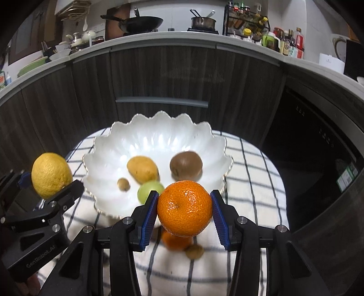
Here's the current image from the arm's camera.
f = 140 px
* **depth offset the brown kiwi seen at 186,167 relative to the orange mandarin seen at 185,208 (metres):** 0.151
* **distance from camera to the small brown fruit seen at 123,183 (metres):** 0.243
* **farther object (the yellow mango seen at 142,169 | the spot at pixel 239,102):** spot at pixel 239,102
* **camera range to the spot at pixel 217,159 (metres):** 0.274
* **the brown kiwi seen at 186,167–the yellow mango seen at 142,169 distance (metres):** 0.080
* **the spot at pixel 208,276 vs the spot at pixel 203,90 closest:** spot at pixel 208,276
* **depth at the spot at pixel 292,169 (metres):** 0.496
